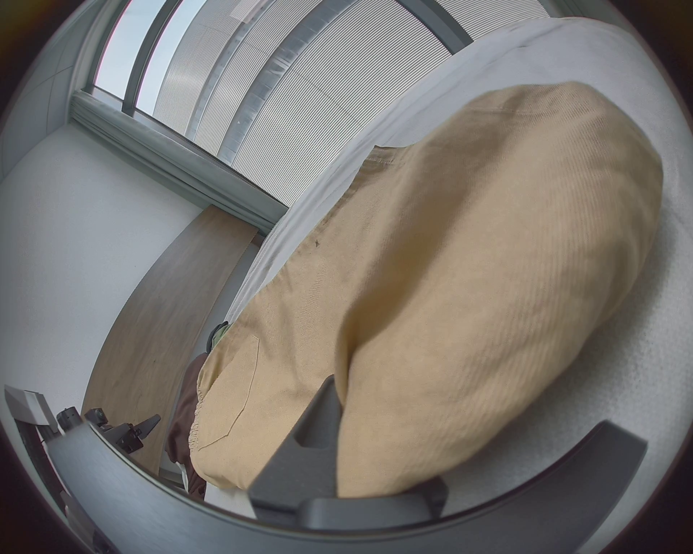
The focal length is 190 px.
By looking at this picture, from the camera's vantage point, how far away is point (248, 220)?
1.147 meters

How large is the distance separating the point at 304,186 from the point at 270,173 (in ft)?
0.774

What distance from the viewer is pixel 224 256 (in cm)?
97.5

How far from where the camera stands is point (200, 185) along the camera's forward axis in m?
0.917

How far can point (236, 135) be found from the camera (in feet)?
2.789

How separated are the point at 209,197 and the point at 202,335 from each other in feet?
2.854

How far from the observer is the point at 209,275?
87.1cm

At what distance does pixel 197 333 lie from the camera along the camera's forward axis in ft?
2.315

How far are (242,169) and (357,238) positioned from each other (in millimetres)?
1255

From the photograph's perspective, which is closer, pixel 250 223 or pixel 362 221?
pixel 362 221

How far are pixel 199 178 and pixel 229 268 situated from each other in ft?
2.010

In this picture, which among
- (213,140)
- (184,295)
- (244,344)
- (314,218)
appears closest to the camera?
(244,344)

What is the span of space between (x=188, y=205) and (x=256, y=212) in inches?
20.35

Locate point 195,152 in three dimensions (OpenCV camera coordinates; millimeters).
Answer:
(-945, -782, 833)

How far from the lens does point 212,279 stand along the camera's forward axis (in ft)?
2.860

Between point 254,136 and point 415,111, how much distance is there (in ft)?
3.409

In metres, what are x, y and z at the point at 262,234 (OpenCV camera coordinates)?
(-0.591, -0.302, 1.237)

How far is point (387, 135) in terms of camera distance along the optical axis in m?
0.286

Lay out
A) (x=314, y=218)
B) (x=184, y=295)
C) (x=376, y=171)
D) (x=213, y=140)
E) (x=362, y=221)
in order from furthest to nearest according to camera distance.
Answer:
1. (x=213, y=140)
2. (x=184, y=295)
3. (x=314, y=218)
4. (x=376, y=171)
5. (x=362, y=221)

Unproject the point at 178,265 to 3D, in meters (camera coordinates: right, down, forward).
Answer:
(-0.875, -0.059, 0.770)

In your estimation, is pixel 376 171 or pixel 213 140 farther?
pixel 213 140

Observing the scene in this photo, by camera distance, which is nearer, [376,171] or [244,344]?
[376,171]

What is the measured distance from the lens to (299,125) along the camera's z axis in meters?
0.825
